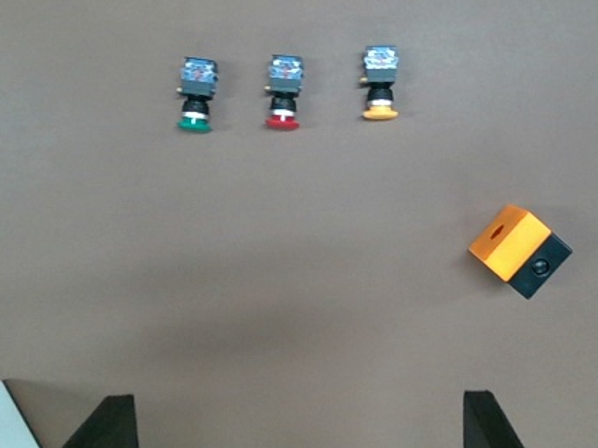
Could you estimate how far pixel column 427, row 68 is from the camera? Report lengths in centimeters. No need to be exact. 62 cm
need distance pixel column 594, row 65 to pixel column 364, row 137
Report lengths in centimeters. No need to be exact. 28 cm
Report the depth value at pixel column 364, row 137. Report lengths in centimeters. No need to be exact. 64 cm
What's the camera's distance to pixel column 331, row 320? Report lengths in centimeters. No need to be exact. 67 cm
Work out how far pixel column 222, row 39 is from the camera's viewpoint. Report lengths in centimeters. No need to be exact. 63 cm
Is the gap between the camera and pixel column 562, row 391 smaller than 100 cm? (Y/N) Y
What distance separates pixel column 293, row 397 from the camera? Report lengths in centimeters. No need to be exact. 69 cm
